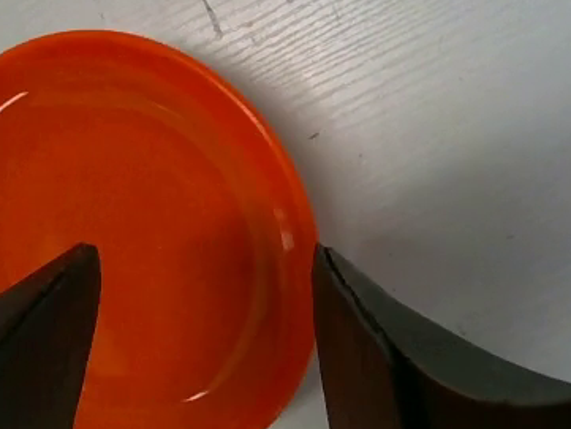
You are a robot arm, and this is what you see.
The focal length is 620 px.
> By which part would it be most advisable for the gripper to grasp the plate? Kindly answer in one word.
Rim
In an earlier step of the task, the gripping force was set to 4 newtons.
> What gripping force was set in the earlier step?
4 newtons
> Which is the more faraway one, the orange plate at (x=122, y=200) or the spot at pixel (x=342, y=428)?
the orange plate at (x=122, y=200)
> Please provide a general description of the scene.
A round orange plate with a raised rim rests on a pale, slightly marked surface and extends beyond the left side of the view. Two dark gripper fingers enter from the lower corners, and the plate appears to be empty.
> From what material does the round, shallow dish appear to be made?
It appears to be made of smooth, glossy plastic.
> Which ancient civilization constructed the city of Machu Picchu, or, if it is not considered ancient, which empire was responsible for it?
Machu Picchu was constructed by the Inca Empire.
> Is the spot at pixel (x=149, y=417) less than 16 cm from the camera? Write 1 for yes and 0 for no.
0
